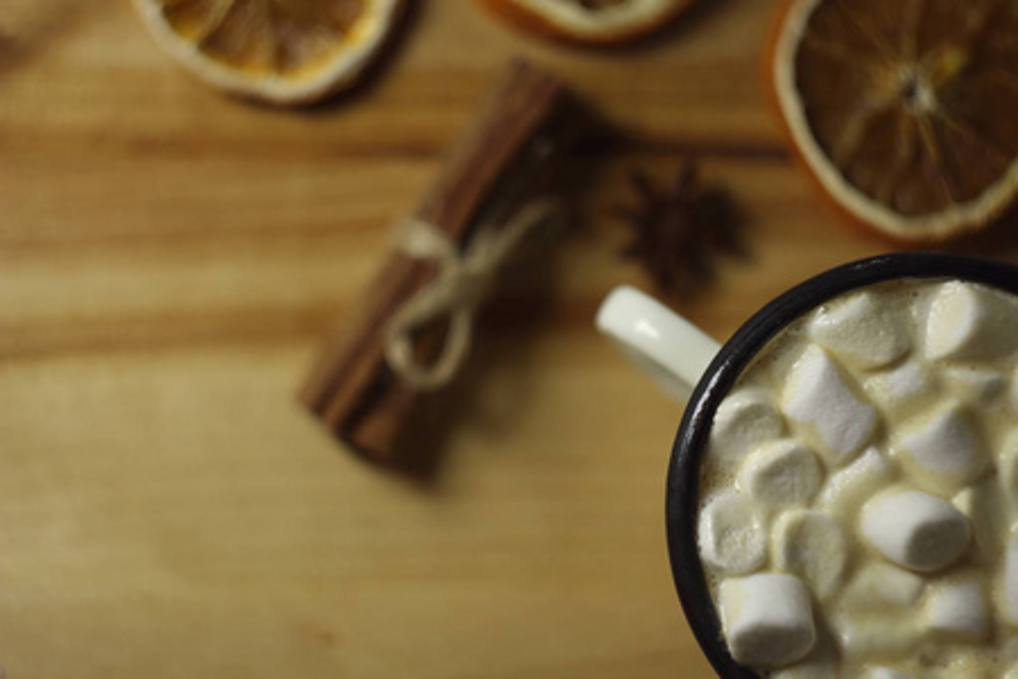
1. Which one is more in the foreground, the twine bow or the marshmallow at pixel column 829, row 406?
The marshmallow
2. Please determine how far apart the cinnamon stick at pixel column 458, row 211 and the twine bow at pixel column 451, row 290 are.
~1.7 cm
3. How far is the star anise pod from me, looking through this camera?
~33.1 cm
